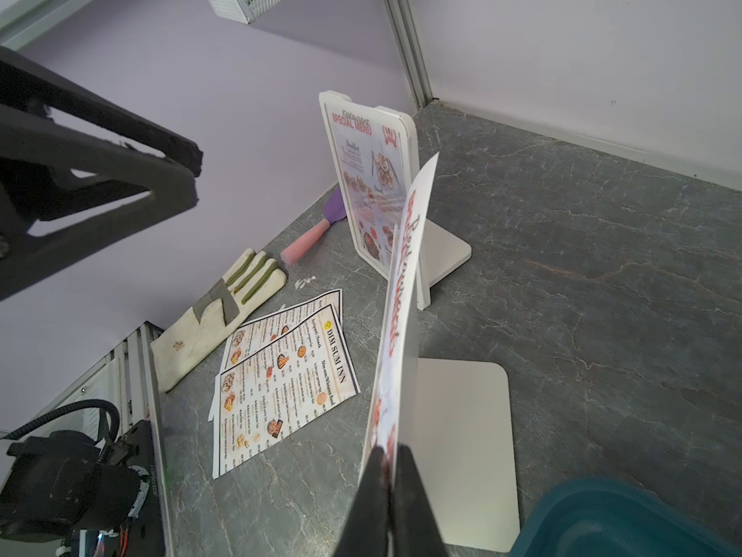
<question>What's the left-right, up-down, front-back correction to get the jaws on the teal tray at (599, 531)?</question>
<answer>Estimate: 16.1 cm to the right, 18.1 cm down and 8.2 cm forward.</answer>
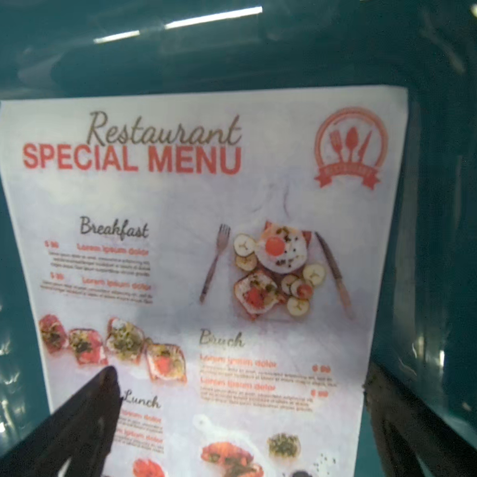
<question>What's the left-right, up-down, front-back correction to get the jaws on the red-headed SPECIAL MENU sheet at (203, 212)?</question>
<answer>Estimate: 1.4 cm to the left, 5.3 cm up and 2.1 cm forward.</answer>
